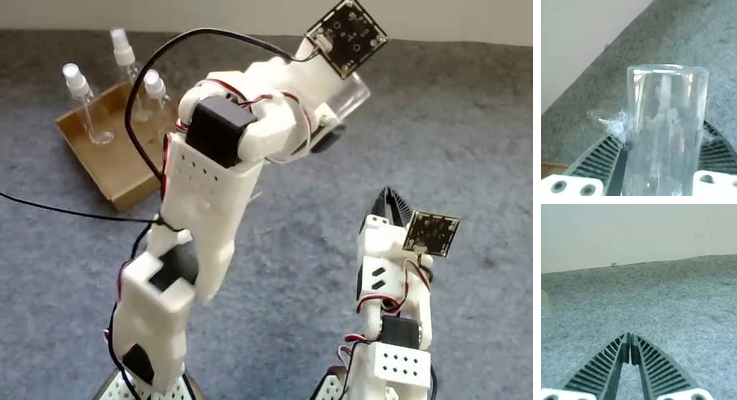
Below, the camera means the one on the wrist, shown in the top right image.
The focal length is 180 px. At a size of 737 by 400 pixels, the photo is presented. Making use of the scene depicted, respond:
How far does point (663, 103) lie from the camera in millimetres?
112

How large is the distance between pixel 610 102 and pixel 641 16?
0.748 ft

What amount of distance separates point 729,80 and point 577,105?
318 millimetres

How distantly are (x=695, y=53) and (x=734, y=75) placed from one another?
0.285 feet

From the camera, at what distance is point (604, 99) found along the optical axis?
0.40 metres

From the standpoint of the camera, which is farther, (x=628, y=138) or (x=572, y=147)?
(x=572, y=147)

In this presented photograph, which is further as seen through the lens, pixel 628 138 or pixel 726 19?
pixel 726 19

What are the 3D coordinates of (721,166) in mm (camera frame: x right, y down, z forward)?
(39, 32, 86)

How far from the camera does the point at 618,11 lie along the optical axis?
41.3 cm

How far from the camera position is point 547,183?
0.07 metres

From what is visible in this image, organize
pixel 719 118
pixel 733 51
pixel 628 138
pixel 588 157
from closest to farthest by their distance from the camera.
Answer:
pixel 588 157, pixel 628 138, pixel 719 118, pixel 733 51

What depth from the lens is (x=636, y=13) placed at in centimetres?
45.2

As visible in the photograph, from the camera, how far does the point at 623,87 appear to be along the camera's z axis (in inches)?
15.69

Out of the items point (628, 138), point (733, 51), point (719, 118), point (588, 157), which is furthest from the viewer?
point (733, 51)

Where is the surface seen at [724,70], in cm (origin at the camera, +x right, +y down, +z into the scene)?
(15.9, -5.1, 34.3)

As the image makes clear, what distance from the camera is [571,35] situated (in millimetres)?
371

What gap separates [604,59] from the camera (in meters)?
0.44

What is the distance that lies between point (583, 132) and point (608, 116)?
2.52 inches

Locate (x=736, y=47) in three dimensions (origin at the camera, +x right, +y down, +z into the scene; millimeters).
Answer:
(186, -97, 351)

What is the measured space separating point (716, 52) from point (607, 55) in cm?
24.3

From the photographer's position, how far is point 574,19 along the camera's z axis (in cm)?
35.6

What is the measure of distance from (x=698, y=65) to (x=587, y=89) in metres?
0.25
